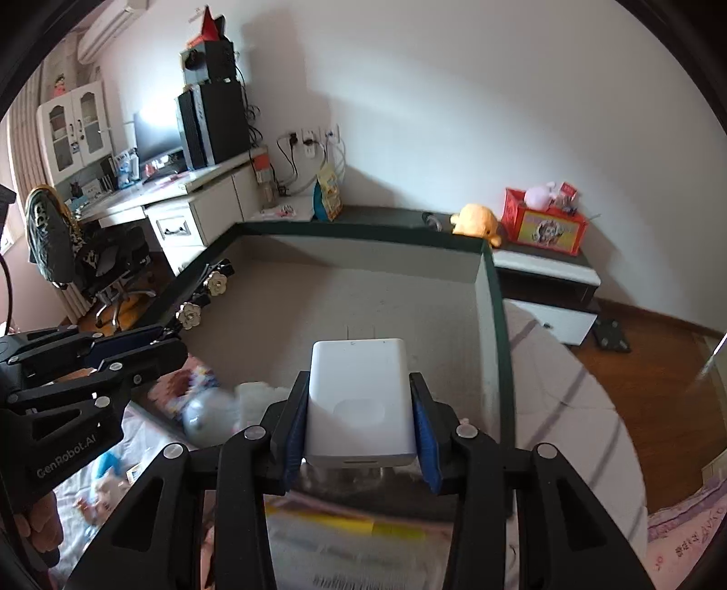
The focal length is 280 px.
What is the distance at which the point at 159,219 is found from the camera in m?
0.86

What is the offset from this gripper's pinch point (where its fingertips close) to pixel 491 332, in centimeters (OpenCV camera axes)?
(9.3, -2.1, 5.1)

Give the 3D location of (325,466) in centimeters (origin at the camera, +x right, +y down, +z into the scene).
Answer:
(-1.1, 5.4, 8.7)

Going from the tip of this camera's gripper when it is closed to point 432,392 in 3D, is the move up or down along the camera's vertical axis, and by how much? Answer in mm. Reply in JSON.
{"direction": "down", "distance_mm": 21}

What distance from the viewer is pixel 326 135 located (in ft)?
3.43

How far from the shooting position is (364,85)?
2.812ft

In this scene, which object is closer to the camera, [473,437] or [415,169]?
[473,437]

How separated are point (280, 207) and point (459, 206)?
792 millimetres

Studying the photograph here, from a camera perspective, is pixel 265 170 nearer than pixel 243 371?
No

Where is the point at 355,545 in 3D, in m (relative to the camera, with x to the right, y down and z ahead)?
(-0.001, 0.121, 0.107)

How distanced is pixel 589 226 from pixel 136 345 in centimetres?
152.5

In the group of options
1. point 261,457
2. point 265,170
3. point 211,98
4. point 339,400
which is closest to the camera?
point 261,457

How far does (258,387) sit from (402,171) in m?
1.16

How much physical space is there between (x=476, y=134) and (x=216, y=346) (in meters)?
1.16

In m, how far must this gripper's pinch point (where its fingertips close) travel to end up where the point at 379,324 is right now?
0.12

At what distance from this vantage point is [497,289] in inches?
7.38

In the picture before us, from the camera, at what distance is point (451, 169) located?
1.01 m

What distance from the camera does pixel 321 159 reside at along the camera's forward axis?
110.5 cm

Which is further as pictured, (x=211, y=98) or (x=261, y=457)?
(x=211, y=98)

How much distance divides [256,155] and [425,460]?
133.0 centimetres

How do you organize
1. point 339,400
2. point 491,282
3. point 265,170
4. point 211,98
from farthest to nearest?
1. point 265,170
2. point 211,98
3. point 491,282
4. point 339,400

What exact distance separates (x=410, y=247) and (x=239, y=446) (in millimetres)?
237

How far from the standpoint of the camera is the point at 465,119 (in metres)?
0.86

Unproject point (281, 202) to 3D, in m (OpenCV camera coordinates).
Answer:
(-0.352, -0.500, 1.192)

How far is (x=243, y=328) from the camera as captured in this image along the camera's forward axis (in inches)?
9.58

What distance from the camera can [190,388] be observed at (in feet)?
0.55

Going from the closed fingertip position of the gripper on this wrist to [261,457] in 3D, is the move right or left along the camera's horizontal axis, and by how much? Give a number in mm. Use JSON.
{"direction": "left", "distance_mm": 29}
